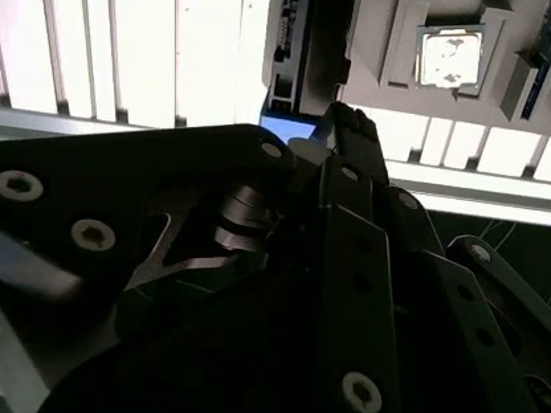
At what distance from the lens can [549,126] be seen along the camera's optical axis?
0.32 metres

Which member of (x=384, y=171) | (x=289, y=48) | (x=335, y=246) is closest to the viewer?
(x=335, y=246)

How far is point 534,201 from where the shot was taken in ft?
1.20

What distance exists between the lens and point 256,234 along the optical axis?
0.11 metres

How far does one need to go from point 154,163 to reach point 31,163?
0.02 metres

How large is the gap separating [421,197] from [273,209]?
0.905 feet

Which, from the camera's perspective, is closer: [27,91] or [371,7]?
[371,7]

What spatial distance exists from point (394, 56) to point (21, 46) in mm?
232

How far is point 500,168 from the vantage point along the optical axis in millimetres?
350

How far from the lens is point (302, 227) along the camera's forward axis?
0.11 m

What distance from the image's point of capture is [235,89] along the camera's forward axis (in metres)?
0.34

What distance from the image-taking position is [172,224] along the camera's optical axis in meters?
0.10

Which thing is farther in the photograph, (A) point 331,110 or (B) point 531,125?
(B) point 531,125

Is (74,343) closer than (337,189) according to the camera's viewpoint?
Yes

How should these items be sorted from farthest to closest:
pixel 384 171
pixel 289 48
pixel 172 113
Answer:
pixel 172 113 → pixel 289 48 → pixel 384 171

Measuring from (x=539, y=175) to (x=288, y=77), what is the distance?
0.26m

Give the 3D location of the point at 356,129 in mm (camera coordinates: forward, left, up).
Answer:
(150, -24, 22)

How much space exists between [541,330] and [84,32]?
310 millimetres

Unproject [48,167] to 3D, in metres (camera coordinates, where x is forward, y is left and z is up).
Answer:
(0.082, 0.035, 0.006)

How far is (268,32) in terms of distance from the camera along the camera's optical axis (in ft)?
1.01

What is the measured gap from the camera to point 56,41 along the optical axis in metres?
0.33

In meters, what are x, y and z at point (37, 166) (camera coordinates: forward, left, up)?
(0.081, 0.036, 0.006)

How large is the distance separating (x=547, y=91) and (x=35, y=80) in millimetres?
317
